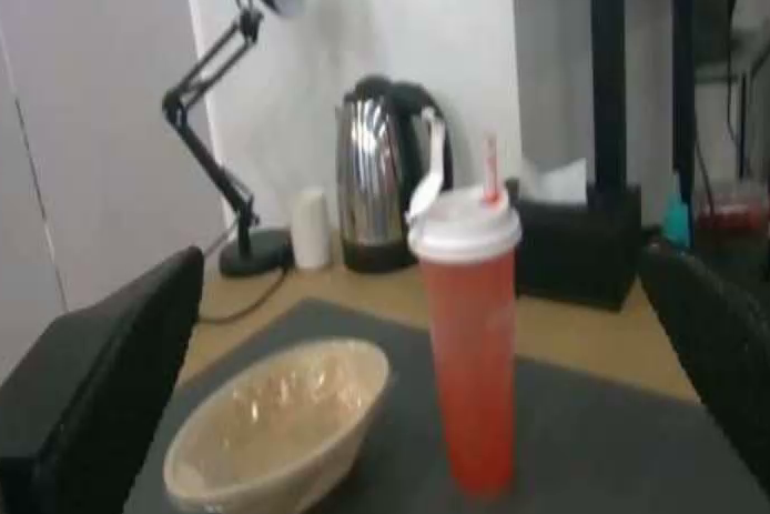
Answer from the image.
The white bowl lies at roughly 531 mm from the camera.
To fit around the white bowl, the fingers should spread 138 mm.
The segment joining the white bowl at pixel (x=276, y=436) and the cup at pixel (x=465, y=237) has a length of 261 mm.
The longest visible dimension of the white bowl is 209 mm.
